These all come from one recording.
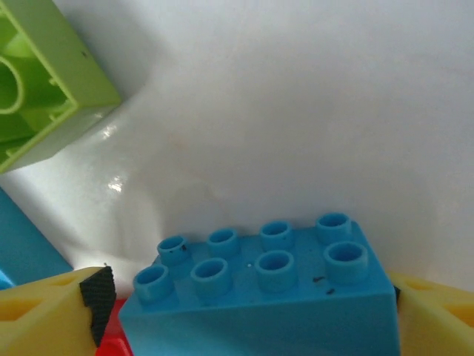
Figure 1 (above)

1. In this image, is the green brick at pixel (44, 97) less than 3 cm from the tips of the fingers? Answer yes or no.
No.
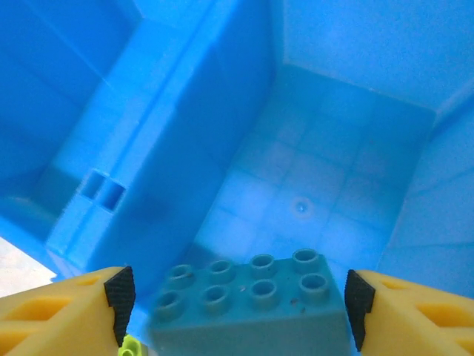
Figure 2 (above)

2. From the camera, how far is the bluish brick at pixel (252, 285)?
I'd estimate 9.6 cm.
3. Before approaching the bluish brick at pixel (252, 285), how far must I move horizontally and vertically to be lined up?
0.4 cm right and 0.2 cm down should do it.
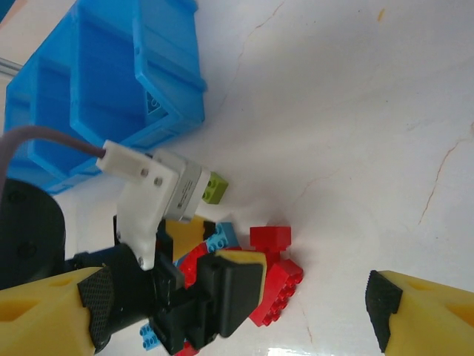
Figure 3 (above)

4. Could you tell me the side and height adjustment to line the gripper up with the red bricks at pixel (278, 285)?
Move 3.7 cm right and 14.1 cm down.
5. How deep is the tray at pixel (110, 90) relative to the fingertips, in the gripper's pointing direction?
That'd be 38.2 cm.
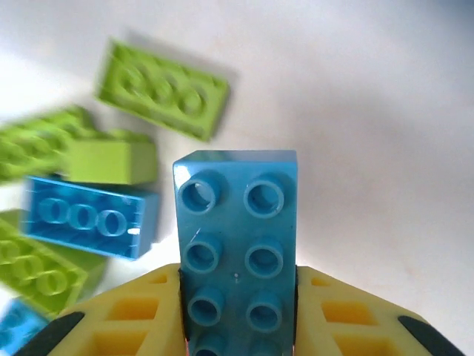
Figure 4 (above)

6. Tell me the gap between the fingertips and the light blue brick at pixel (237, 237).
2.9 cm in a straight line.
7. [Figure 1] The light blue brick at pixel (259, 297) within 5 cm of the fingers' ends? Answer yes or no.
Yes.
